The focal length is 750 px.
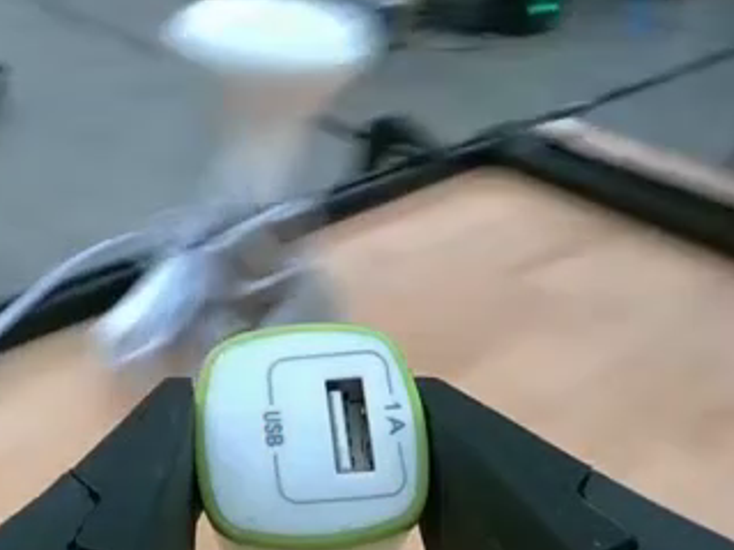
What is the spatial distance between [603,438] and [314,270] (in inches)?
6.84

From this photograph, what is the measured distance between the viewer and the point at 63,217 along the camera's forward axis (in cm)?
213.9

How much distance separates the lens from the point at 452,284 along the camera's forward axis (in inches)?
19.46

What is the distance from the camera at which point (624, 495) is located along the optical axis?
74 millimetres

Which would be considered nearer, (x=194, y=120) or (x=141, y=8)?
(x=194, y=120)

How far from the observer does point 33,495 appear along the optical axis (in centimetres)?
28.8

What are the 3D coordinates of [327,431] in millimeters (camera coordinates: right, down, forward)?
(-5, 19, 92)

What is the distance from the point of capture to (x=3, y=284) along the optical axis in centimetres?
180.0

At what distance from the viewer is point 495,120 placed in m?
3.379

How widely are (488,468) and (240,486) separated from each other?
29 millimetres

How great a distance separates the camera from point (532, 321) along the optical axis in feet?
1.548

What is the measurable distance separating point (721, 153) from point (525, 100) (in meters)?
0.847

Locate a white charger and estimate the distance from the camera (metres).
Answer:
(309, 442), 0.091 metres

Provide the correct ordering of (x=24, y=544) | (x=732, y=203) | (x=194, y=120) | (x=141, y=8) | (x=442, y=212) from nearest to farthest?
(x=24, y=544)
(x=442, y=212)
(x=732, y=203)
(x=194, y=120)
(x=141, y=8)

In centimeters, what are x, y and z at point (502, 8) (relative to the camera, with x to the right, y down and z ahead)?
(77.2, -157.1, 459.2)

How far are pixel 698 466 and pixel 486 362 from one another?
109 mm

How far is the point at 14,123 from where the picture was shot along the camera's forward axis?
267.5cm

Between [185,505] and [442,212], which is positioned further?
[442,212]
